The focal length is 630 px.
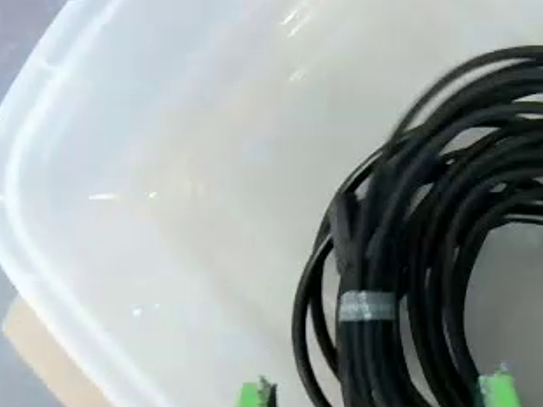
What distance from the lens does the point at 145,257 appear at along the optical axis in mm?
289

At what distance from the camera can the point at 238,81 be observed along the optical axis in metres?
0.294

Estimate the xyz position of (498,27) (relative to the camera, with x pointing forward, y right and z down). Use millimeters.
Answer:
(264, 99, -81)

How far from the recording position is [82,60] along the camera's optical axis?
0.222m

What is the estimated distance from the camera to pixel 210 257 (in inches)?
11.92

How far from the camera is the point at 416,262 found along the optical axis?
0.249 metres

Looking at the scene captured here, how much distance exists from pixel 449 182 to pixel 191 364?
0.419 feet

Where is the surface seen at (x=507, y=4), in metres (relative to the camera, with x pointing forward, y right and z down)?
(0.262, 0.103, -0.092)

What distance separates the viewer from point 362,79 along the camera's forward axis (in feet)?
0.934

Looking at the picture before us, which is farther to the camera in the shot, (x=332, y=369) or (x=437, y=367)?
(x=332, y=369)

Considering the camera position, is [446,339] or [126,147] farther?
[126,147]

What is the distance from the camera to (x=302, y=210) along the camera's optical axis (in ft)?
0.961

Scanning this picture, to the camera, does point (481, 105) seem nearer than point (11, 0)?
Yes

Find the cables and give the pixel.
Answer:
(540, 285)

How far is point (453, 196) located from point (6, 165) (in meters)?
0.171

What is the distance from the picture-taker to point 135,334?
0.761 ft

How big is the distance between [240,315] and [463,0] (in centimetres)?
17.9

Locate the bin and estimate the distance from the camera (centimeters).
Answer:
(138, 20), 22.8 centimeters

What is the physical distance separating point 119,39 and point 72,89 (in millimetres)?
25
